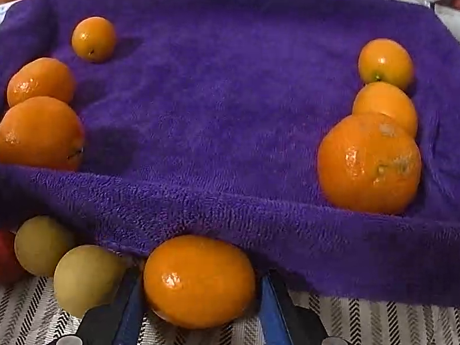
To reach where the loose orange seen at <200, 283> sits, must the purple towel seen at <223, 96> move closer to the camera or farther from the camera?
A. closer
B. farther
A
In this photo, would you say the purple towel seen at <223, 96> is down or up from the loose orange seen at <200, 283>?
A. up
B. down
A
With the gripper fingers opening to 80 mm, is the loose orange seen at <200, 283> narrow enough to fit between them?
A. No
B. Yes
B
